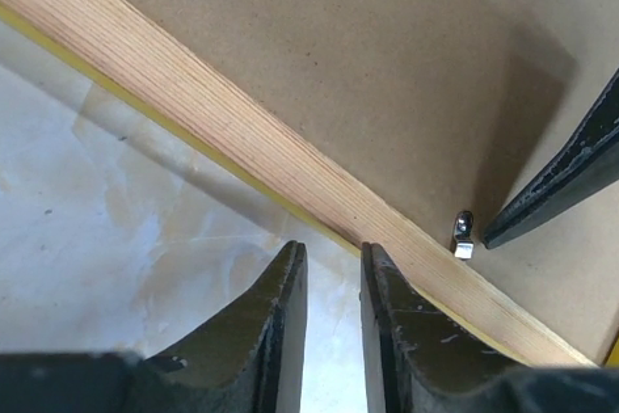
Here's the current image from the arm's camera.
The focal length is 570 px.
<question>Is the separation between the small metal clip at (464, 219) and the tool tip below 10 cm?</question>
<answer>yes</answer>
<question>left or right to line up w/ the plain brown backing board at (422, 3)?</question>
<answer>That's right.</answer>
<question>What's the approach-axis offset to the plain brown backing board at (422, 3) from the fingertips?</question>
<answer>Around 6.2 cm to go.</answer>
